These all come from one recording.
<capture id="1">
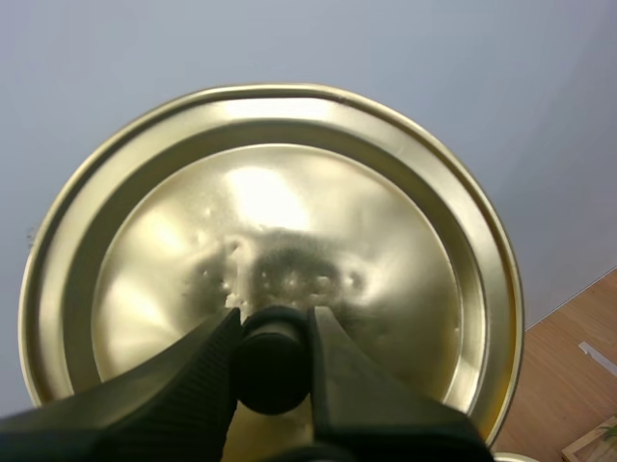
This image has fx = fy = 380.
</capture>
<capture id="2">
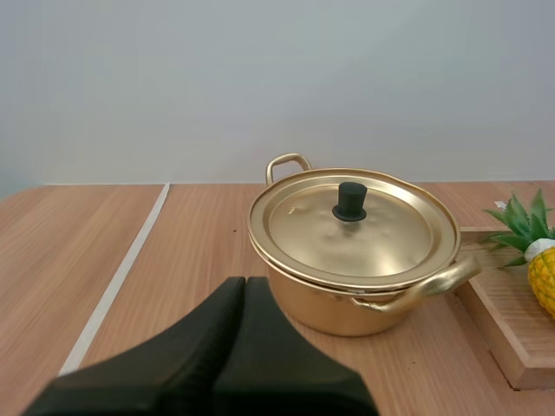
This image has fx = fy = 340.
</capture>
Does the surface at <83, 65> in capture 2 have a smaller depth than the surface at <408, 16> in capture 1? nope
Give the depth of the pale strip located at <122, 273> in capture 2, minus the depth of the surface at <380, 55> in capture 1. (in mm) 44
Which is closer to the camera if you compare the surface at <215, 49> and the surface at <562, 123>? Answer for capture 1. surface at <215, 49>
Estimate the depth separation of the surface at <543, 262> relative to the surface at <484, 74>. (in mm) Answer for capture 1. 178
